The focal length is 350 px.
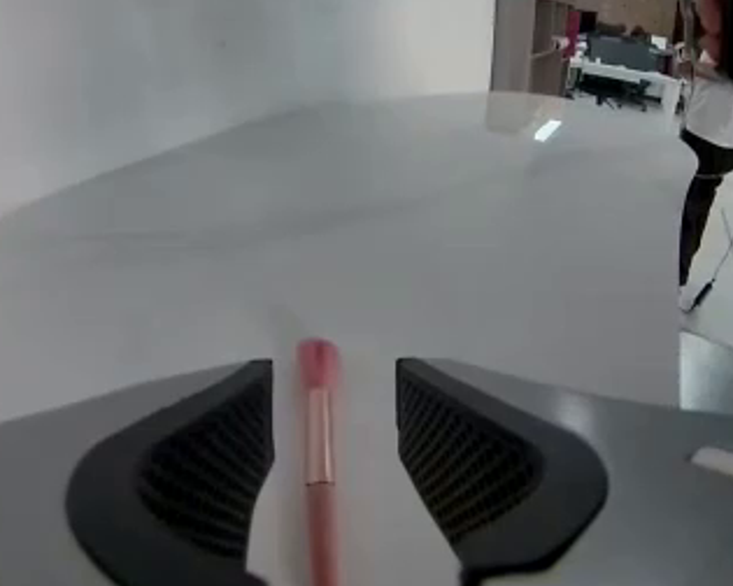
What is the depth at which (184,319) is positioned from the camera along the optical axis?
0.672 ft

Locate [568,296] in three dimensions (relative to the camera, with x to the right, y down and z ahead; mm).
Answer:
(130, 7, 217)

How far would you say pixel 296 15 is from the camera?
16.93 inches

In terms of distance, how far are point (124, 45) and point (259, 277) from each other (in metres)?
0.35

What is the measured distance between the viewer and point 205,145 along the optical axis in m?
0.41

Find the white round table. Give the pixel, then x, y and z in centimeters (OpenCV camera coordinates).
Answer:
[408, 231], at (3.3, -4.7, 27.3)

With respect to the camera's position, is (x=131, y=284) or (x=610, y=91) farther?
(x=610, y=91)

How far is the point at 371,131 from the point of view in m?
0.45

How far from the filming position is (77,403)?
0.515 ft

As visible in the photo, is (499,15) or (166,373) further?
(499,15)

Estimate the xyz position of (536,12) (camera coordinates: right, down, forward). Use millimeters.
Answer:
(668, -985, 963)

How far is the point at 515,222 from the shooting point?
281mm

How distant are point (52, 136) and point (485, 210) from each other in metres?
0.47

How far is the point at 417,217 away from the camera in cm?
28.8

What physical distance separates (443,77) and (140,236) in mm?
879

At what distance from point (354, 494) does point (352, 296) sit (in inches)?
4.47

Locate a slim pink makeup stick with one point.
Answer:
(317, 475)

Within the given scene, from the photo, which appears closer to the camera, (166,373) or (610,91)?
(166,373)

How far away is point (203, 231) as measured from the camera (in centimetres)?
27.0
